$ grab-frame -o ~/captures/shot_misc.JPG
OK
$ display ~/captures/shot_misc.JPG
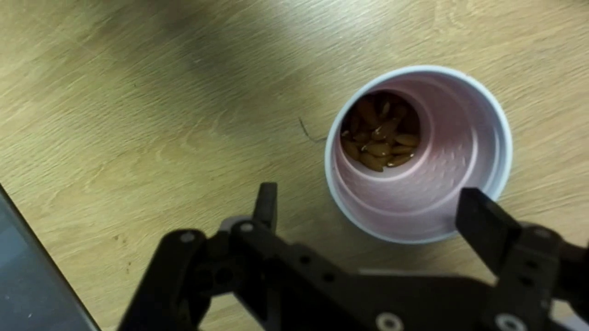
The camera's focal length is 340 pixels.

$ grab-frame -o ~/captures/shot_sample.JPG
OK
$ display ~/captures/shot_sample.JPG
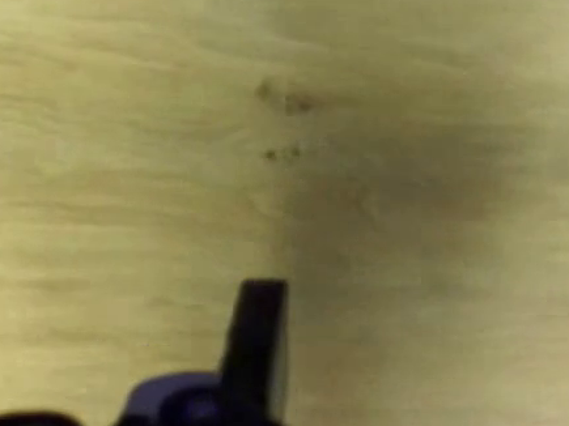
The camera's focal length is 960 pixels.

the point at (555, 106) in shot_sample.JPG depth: 41.3cm
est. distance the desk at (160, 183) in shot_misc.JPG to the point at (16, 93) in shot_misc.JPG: 15.1cm
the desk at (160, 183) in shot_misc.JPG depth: 32.1cm
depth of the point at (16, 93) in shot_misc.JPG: 30.7cm
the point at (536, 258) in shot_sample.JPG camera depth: 44.2cm
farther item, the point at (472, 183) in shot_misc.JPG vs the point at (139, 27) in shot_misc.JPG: the point at (139, 27) in shot_misc.JPG
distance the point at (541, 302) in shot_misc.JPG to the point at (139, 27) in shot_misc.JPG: 32.0cm
